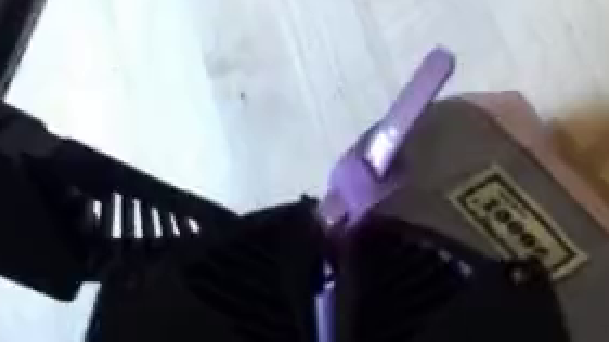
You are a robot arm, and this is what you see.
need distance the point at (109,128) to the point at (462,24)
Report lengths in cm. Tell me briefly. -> My estimate is 20.2 centimeters.
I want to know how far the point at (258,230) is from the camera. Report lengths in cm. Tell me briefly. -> 16.5 centimeters or so.
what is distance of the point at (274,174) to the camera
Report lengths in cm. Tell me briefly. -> The camera is 35.6 centimeters from the point at (274,174).
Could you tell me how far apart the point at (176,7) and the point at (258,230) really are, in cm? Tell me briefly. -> Just about 26.8 centimeters.
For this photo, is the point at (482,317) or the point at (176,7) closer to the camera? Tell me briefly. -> The point at (482,317) sits closer.
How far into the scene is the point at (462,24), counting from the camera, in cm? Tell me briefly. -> Maybe 31.4 centimeters.
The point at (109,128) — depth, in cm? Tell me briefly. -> 42.3 centimeters from the camera.
